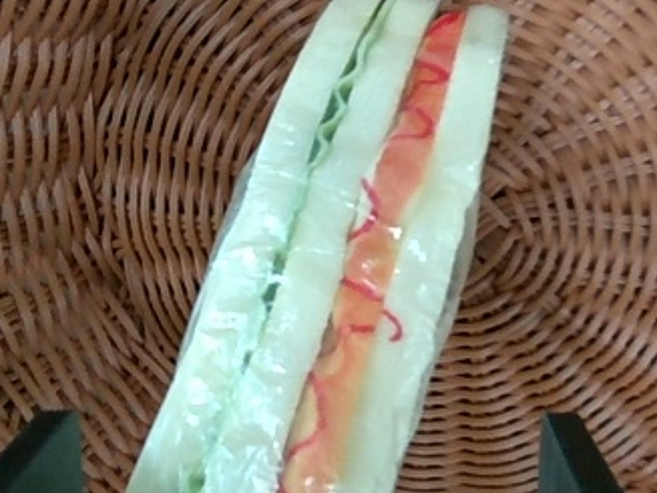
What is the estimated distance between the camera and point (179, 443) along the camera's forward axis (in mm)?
154

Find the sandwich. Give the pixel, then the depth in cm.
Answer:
(332,347), 15.6 cm

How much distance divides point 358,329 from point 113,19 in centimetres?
12.9

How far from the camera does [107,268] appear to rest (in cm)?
26.1

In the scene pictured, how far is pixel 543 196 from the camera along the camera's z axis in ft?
0.738

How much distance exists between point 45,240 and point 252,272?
0.367ft

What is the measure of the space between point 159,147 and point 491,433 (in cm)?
13.9

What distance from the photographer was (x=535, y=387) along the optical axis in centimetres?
24.7

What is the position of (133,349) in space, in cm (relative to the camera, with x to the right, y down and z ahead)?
(-6.5, 3.4, 26.8)

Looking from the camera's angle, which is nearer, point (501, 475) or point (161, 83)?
point (161, 83)

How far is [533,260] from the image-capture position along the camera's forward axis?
0.763 feet

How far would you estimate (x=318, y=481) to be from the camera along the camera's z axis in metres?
0.150

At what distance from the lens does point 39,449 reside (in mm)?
137

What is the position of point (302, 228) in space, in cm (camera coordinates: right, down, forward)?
(-0.5, -0.4, 16.3)

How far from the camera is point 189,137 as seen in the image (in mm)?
240

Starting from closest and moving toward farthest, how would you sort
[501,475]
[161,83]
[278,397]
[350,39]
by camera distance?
[278,397] < [350,39] < [161,83] < [501,475]

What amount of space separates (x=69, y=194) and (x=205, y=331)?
11.0cm

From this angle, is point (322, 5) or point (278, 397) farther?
point (322, 5)
